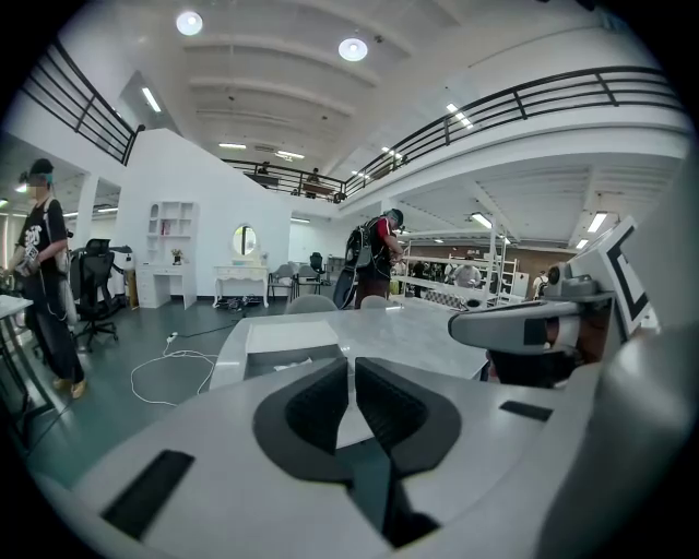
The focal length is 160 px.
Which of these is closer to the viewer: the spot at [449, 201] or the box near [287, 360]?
the box near [287, 360]
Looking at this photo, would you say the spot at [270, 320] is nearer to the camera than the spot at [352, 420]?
no
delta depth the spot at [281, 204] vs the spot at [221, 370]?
2.81 m
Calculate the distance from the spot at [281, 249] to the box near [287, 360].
3.25 m
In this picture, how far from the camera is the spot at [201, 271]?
2.53 m
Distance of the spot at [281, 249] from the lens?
3.26 m
